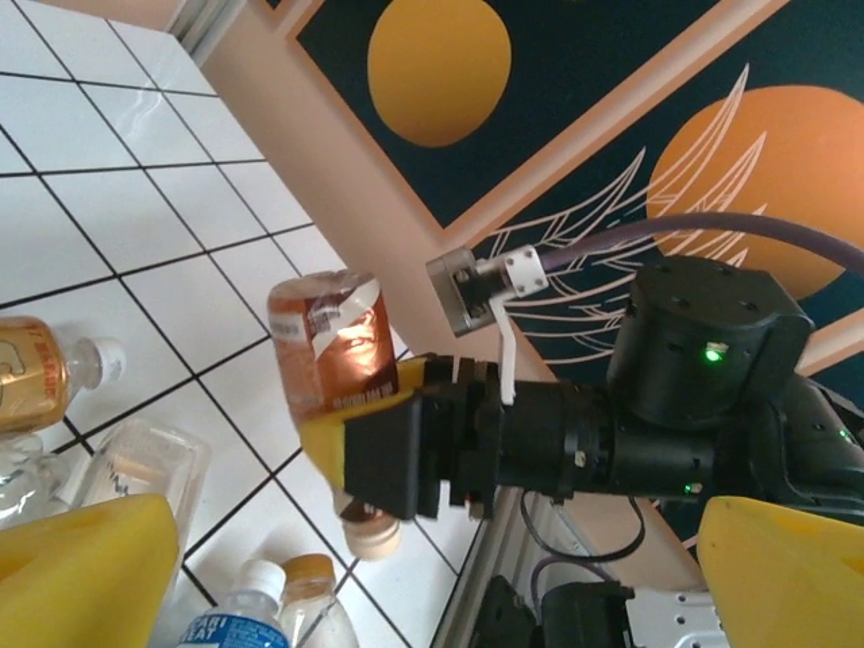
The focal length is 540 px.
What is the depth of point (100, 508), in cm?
8.4
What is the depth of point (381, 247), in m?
0.726
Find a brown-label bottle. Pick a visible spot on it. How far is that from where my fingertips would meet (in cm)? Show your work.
Where the fingertips would meet: pixel (437, 521), depth ≈ 9.4 cm
Brown-label bottle: pixel (34, 394), depth ≈ 27.5 cm
Ahead = object depth − fingertip depth = 27.5 − 9.4 = 18.1 cm
Right of the fingertips ≈ -20.7 cm
Down from the fingertips ≈ 0.1 cm
Total distance = √(ahead² + right² + down²) = √(18.1² + (-20.7)² + 0.1²) = 27.5 cm
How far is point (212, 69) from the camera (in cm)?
72.2
